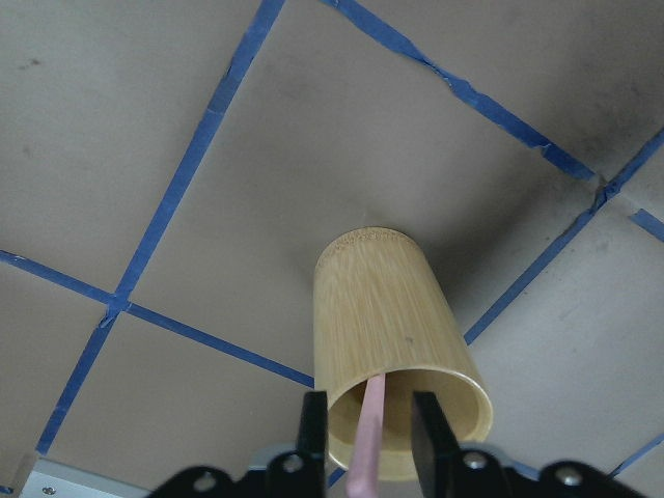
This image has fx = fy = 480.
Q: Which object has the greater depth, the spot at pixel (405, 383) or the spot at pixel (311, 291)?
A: the spot at pixel (311, 291)
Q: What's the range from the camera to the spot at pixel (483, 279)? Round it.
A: approximately 34 centimeters
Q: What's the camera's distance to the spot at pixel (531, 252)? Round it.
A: approximately 33 centimeters
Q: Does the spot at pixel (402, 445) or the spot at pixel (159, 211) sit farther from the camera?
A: the spot at pixel (159, 211)
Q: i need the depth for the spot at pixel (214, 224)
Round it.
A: approximately 31 centimeters
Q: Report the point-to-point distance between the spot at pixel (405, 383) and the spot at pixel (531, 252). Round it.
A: approximately 13 centimeters
